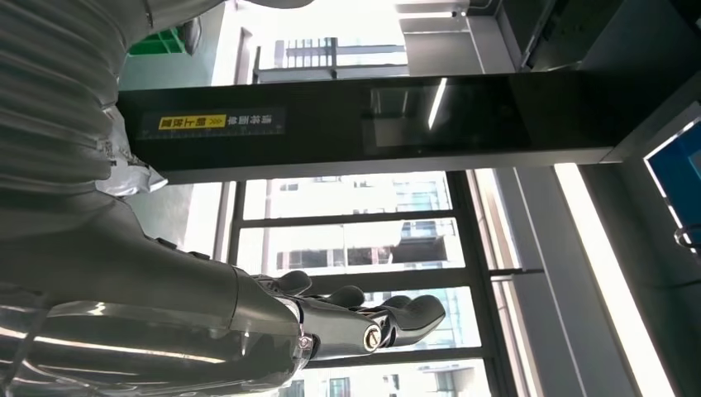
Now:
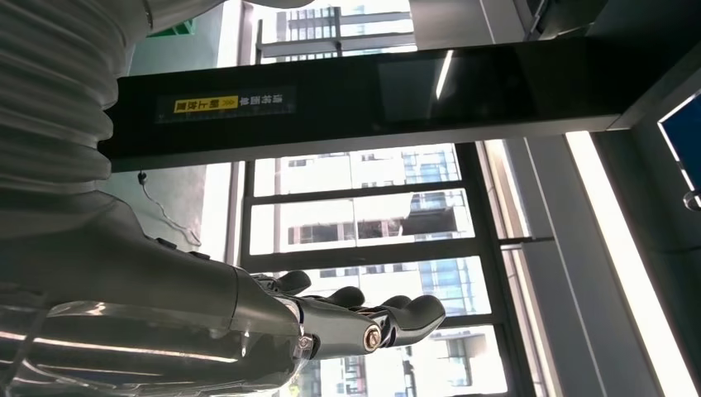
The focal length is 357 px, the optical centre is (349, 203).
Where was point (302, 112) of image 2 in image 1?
[292, 134]
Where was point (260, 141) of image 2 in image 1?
[246, 162]
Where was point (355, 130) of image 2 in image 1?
[345, 153]
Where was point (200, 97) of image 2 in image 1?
[187, 114]
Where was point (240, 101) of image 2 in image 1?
[227, 120]
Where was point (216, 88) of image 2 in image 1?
[205, 106]
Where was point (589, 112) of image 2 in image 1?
[582, 144]
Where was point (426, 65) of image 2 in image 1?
[420, 92]
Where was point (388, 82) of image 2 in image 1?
[380, 107]
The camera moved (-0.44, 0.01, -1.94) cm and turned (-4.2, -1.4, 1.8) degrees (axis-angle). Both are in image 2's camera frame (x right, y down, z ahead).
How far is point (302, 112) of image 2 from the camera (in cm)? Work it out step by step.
In image 1: (292, 134)
Lens distortion: small
Corrected for the turn = (292, 134) rotated by (4.2, 1.4, -1.8) degrees = (297, 108)
Parallax in x = 297 - 302 = -5 px, too small to triangulate
Depth by eye ≈ 48.0 cm
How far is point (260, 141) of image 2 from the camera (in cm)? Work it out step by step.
In image 1: (246, 162)
Lens distortion: small
Corrected for the turn = (246, 162) rotated by (4.2, 1.4, -1.8) degrees = (253, 139)
Parallax in x = 253 - 260 = -7 px, too small to triangulate
Depth by eye ≈ 46.9 cm
